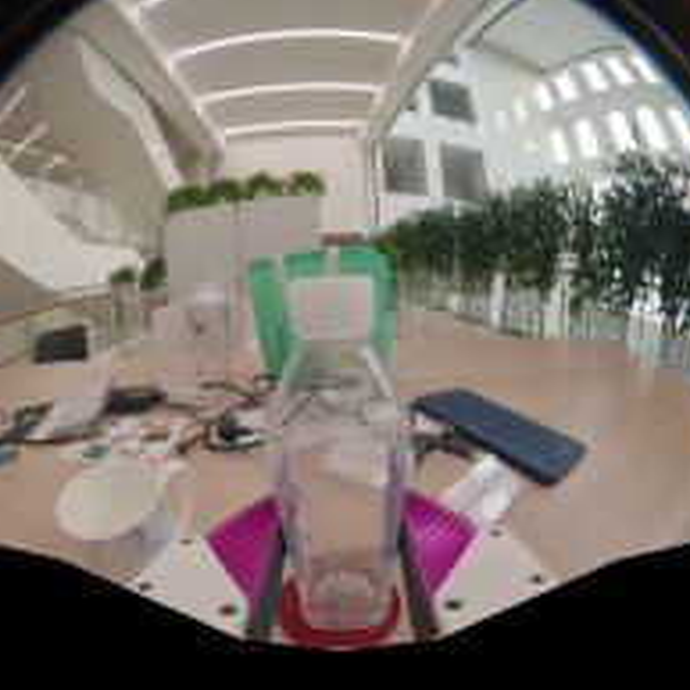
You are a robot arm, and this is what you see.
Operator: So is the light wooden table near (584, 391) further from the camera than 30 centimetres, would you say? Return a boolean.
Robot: true
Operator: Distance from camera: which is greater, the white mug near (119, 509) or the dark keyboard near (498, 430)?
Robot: the dark keyboard
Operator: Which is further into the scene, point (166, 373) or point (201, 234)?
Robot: point (201, 234)
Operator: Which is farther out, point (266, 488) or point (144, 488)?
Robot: point (266, 488)
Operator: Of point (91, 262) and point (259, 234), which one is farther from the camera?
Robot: point (91, 262)
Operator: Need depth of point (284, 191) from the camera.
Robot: 285.5 centimetres
